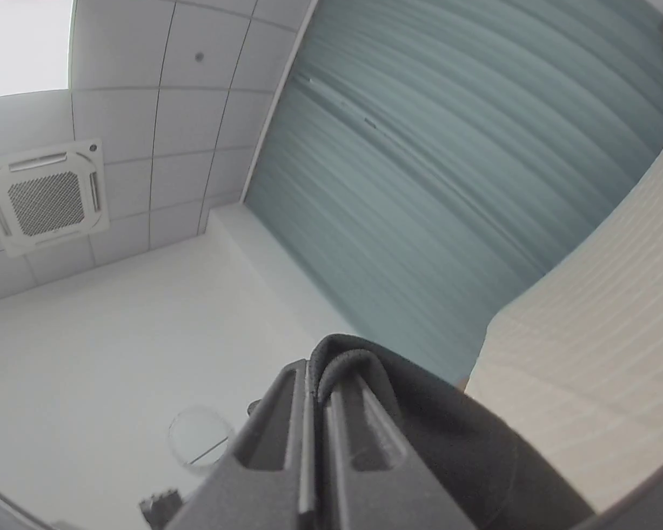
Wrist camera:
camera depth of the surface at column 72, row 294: 2.02 metres
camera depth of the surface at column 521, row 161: 1.45 metres
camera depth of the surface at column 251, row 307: 2.88 metres
